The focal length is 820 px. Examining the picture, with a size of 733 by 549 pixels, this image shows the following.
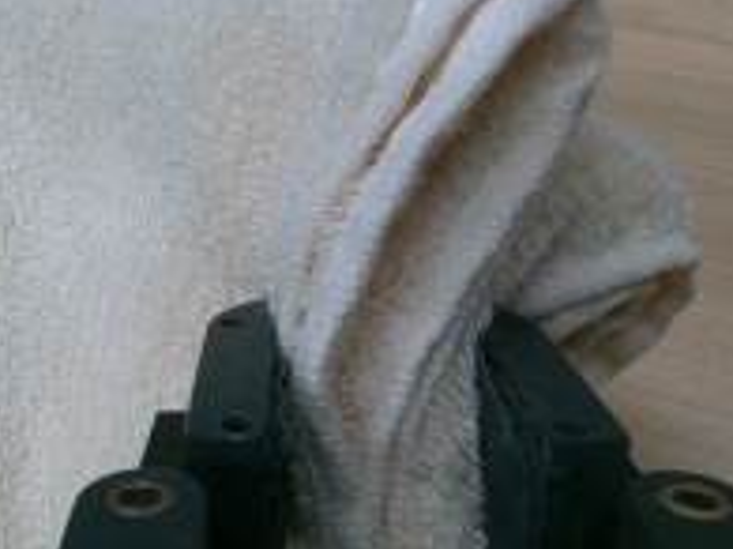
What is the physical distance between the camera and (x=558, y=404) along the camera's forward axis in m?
0.074

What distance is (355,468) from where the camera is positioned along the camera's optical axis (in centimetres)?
8.0

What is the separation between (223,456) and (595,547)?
3.4 centimetres

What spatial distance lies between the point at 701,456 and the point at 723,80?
94mm

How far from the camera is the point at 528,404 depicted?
7.4cm

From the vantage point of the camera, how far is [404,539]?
79 mm

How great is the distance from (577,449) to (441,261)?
2.2 cm

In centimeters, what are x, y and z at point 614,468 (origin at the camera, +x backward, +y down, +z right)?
(-7.0, 1.6, 2.1)

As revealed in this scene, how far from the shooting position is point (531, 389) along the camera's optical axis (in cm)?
7.6

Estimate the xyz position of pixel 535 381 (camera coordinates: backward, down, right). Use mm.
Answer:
(-78, 10, 16)

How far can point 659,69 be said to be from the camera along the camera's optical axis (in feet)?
0.688

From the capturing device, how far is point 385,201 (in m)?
0.079

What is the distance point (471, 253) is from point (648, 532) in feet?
0.098

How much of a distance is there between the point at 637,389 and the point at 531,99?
101 millimetres

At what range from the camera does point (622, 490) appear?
2.80 inches

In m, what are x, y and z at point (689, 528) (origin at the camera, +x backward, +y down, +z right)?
(-0.065, 0.020, 0.025)

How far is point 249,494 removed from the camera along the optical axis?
0.230ft
